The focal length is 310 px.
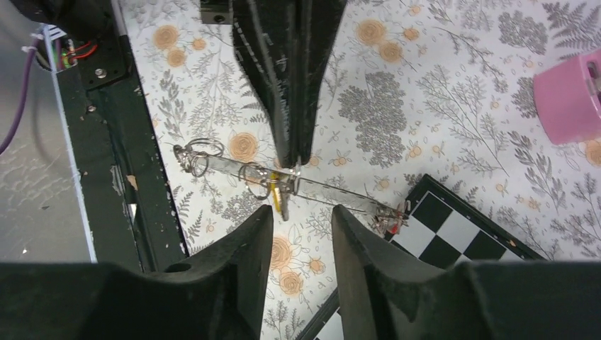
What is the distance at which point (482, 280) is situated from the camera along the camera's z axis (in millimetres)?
32

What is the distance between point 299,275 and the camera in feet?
1.253

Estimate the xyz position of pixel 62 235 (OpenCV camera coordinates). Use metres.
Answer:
(-0.335, 0.086, 0.420)

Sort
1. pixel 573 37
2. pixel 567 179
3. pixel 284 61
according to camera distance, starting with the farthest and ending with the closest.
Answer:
pixel 573 37 → pixel 567 179 → pixel 284 61

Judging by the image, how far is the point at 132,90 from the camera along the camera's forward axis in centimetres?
44.8

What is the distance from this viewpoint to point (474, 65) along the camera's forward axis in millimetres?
403

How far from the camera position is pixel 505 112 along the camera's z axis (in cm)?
38.8

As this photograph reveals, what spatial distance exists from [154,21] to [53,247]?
0.358 metres

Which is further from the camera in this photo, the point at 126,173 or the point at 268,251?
the point at 126,173

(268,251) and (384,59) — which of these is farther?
(384,59)

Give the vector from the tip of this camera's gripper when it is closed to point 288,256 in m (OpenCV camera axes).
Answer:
(-0.018, 0.087, 0.238)

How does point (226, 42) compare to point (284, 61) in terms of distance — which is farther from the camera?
point (226, 42)

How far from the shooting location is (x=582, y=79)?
1.068ft

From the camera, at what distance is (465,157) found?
0.385 meters

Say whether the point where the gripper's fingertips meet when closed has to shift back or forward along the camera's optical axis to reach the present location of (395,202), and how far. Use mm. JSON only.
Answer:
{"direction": "forward", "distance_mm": 235}

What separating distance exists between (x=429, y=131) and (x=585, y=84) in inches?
6.30

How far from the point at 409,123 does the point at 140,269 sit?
15.76 inches

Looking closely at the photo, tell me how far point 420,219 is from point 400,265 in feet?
1.003

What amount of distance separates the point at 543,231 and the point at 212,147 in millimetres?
429

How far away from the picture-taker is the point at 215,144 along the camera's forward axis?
42.3 centimetres

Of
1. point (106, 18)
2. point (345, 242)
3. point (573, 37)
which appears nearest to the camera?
point (345, 242)

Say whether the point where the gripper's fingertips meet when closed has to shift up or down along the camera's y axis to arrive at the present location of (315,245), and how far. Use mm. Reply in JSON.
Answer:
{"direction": "down", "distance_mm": 72}

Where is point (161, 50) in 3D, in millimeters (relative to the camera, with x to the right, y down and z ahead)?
(-213, -184, 455)

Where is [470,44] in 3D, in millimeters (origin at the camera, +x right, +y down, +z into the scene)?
(224, -174, 408)

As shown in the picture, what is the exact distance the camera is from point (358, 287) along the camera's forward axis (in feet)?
0.270

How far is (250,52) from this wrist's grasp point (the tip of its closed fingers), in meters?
0.090

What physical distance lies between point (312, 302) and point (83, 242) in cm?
32.0
